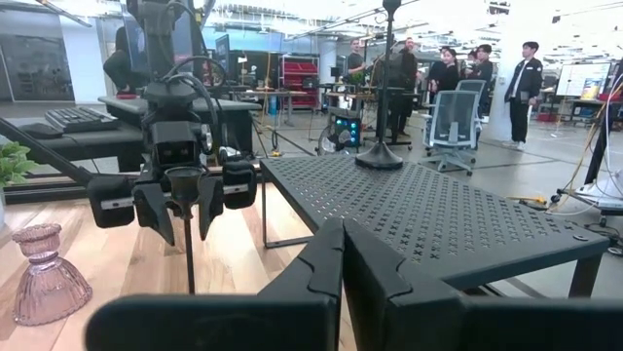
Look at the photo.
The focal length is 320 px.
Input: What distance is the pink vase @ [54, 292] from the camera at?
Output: 335 mm
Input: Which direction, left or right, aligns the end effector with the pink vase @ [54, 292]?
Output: left
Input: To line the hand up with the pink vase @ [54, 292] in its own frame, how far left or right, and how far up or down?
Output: left: 284 mm; down: 176 mm
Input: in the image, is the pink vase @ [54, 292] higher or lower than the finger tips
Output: lower
